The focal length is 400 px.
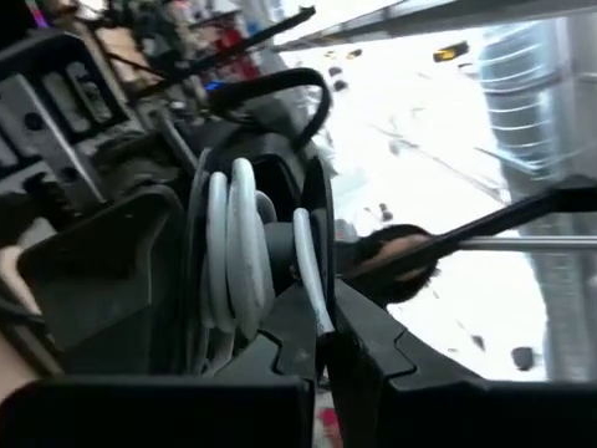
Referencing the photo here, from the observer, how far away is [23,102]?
0.461 ft

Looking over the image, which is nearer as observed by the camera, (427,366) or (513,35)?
(427,366)

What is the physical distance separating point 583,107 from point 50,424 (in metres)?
3.04

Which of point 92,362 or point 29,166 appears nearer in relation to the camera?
point 92,362

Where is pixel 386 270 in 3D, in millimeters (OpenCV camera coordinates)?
(158, 85, 744)

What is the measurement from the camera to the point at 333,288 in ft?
0.32

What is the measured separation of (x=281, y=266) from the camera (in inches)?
4.42

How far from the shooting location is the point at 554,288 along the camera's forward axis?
2883 millimetres

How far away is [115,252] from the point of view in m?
0.14

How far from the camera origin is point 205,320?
0.369 feet

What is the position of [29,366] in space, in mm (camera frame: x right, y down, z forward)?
(-510, 270, 725)

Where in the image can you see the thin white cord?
[236, 249]

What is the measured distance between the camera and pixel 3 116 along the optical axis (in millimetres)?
145

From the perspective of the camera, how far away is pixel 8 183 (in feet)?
0.52

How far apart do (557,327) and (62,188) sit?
11.545 ft

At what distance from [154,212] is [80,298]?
0.04 metres

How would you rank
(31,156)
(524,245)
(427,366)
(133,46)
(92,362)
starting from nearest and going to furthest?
(427,366)
(92,362)
(31,156)
(524,245)
(133,46)
